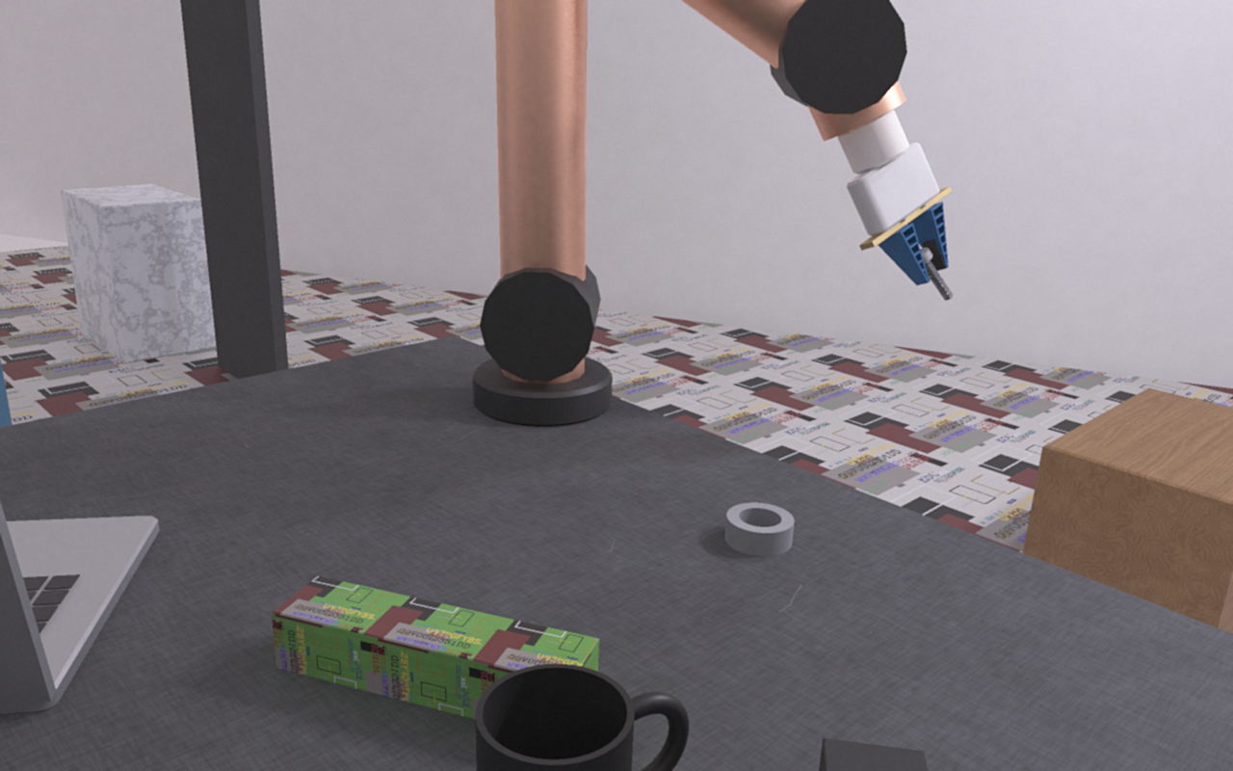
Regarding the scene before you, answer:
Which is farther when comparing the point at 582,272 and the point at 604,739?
the point at 582,272

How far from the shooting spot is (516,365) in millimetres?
940

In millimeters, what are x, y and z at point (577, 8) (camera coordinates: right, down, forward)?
(-34, -333, 869)

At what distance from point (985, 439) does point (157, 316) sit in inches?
95.73

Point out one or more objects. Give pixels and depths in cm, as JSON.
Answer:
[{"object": "bolt", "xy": [934, 275], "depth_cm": 95.3}, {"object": "box", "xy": [412, 645], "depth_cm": 53.5}]

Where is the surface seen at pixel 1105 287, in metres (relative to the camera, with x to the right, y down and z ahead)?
(1.554, -0.311, 3.132)

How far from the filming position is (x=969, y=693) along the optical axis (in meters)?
0.573

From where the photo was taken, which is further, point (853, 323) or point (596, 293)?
point (853, 323)

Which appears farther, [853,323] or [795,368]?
[853,323]

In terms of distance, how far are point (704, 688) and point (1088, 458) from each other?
140.0cm

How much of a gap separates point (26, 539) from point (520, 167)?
494mm

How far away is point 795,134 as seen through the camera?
130.95 inches

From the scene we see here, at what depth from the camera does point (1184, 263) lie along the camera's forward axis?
3.035m

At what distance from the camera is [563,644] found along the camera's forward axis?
54.0 cm

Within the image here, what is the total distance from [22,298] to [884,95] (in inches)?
145.13

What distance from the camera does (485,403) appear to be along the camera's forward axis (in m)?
0.963

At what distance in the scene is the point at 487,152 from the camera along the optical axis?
3739 mm

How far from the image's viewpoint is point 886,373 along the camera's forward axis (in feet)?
10.242
